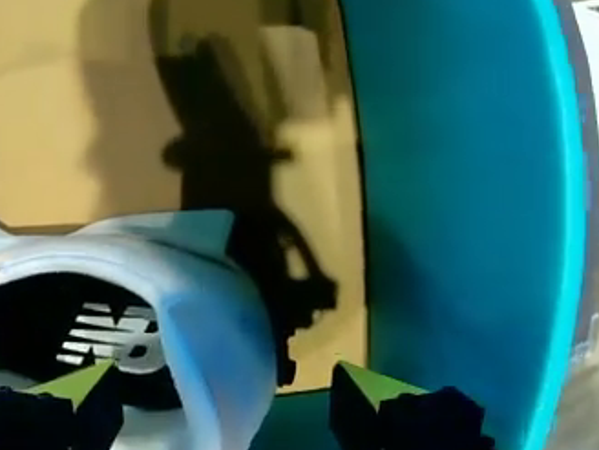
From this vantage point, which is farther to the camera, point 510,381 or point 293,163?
point 293,163

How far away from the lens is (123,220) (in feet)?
0.575

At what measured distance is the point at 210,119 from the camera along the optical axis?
0.187 m

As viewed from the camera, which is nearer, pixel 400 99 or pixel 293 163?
pixel 400 99

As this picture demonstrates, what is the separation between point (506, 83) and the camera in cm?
8.9

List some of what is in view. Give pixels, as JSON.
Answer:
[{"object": "shoe", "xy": [11, 321]}]

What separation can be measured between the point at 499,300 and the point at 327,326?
12.0 cm

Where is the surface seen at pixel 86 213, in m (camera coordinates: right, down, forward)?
(-0.109, -0.006, 0.178)

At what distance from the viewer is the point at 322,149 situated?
199 mm

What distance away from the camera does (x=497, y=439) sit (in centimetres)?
9.7

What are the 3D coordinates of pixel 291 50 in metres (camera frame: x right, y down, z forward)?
(-0.002, -0.093, 0.192)

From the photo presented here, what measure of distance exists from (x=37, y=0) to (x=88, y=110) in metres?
0.084

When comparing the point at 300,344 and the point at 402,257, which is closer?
the point at 402,257

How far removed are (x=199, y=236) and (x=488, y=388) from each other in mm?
132

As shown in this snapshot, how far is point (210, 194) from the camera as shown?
7.51 inches

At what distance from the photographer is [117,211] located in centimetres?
18.1

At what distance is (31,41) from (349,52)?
0.181 metres

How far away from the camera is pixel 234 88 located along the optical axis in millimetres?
188
